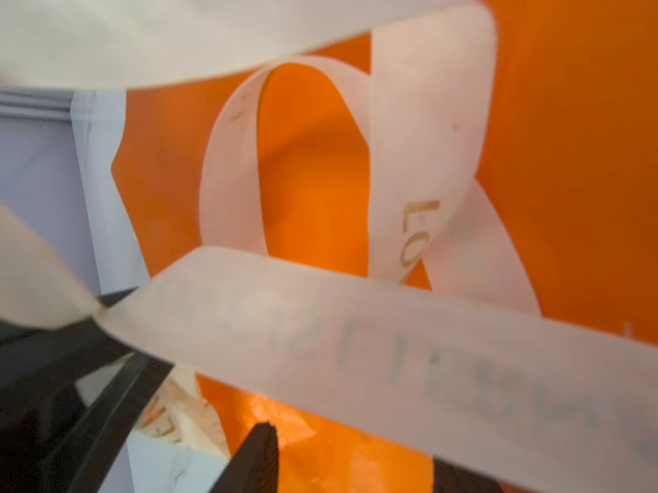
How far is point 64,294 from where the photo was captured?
93 mm

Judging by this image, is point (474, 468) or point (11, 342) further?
point (11, 342)

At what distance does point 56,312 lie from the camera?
94 millimetres

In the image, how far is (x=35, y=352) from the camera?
0.09 m

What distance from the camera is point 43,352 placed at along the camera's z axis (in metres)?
0.09

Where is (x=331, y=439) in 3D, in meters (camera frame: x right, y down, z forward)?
(0.001, 0.066, 0.141)

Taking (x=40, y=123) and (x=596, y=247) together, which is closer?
(x=596, y=247)

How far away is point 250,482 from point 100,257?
59.4 centimetres

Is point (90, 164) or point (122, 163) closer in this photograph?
point (122, 163)

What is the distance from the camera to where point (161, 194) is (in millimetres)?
188

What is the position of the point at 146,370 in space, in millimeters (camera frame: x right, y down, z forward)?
(-51, 32, 110)

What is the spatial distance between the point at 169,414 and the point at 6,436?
44 millimetres

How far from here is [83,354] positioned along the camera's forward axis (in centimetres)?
9.5

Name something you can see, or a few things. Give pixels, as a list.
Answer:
- cream ribbon [457, 364]

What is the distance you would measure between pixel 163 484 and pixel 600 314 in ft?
1.64

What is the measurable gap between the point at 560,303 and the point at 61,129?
78.7 cm

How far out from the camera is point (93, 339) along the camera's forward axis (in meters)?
0.10

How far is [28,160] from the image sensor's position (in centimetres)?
61.9
